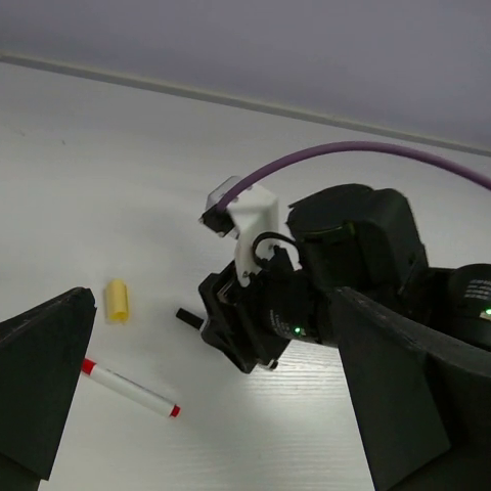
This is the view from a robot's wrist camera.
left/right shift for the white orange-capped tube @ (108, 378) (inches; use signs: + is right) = -4.2
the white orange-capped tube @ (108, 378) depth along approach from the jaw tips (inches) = 2.5
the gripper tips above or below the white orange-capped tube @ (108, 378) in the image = above
